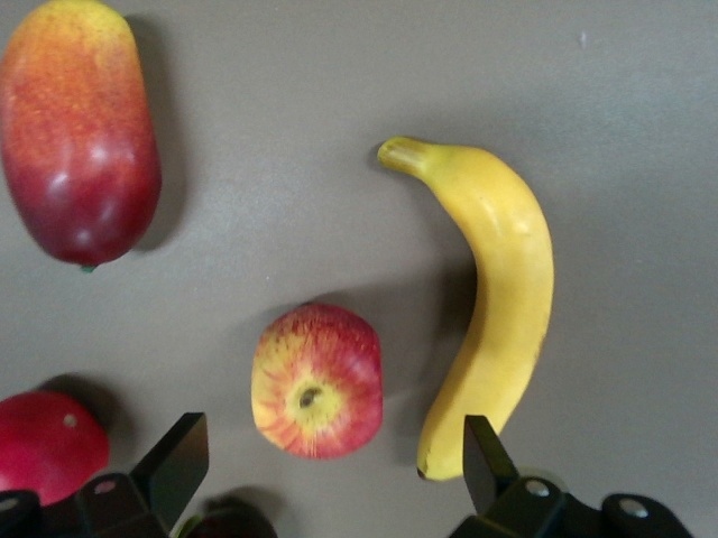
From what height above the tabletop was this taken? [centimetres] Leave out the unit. 24.3
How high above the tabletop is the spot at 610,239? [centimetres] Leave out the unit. 0.0
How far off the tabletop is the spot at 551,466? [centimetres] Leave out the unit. 0.0
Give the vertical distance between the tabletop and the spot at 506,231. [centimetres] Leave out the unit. 3.6
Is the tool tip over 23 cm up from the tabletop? No.
